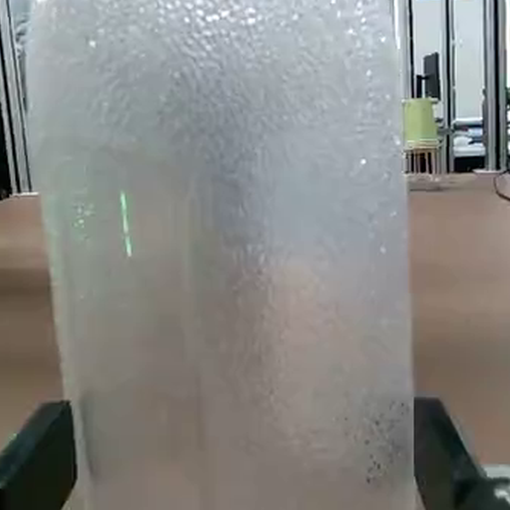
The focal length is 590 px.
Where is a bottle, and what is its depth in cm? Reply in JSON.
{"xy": [216, 72], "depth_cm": 11.2}
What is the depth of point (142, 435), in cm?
12.6
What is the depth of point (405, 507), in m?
0.14
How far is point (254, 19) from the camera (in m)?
0.11
